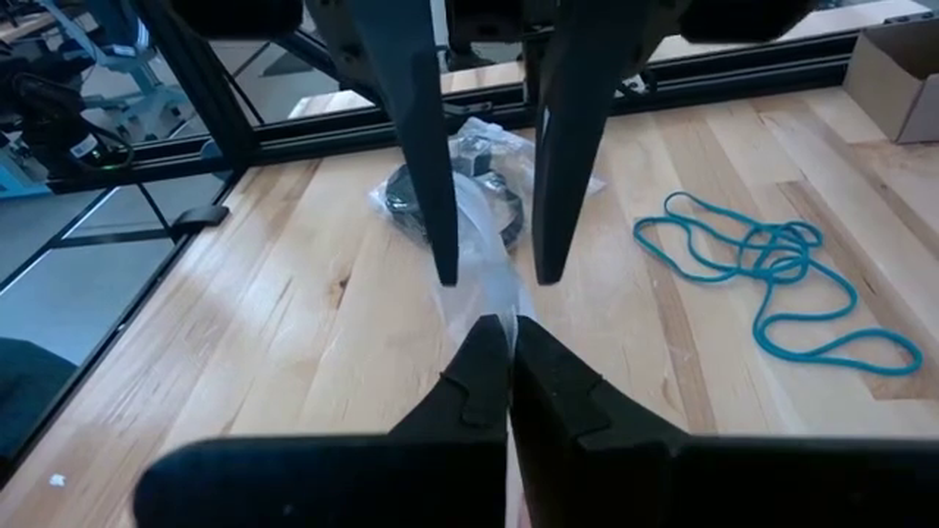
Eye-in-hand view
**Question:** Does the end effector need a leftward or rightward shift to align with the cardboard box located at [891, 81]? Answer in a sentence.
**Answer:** Compared with the jaws, the cardboard box located at [891, 81] is off to the right.

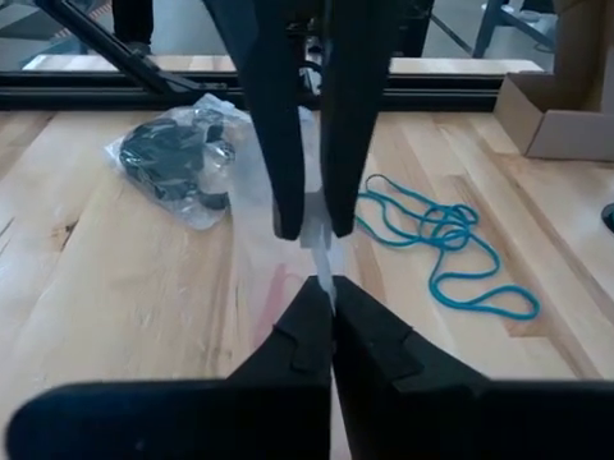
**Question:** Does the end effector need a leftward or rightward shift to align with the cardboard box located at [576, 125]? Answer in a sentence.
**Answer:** Compared with the jaws, the cardboard box located at [576, 125] is off to the right.

